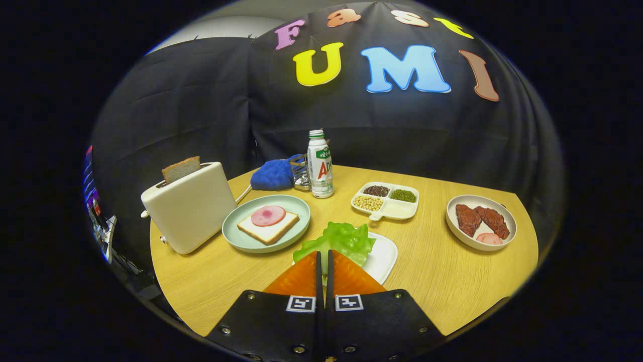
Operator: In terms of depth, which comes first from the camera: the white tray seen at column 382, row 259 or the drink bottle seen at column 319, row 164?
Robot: The white tray is the nearer one.
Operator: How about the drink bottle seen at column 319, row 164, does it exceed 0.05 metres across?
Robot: Yep.
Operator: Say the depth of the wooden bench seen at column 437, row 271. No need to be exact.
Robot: Its depth is about 0.19 metres.
